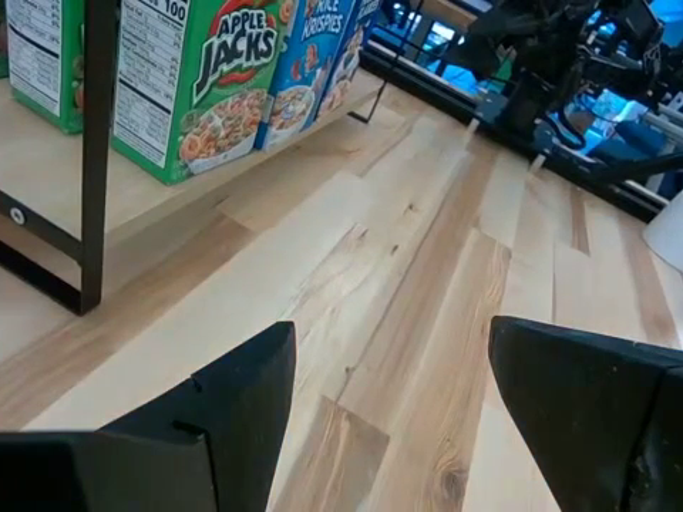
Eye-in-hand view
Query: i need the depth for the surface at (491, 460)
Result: Roughly 23.8 cm.
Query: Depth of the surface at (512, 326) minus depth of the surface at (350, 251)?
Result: Roughly -24.7 cm.
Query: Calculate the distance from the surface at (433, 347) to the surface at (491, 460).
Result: Roughly 7.4 cm.
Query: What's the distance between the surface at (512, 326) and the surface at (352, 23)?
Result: Roughly 30.2 cm.
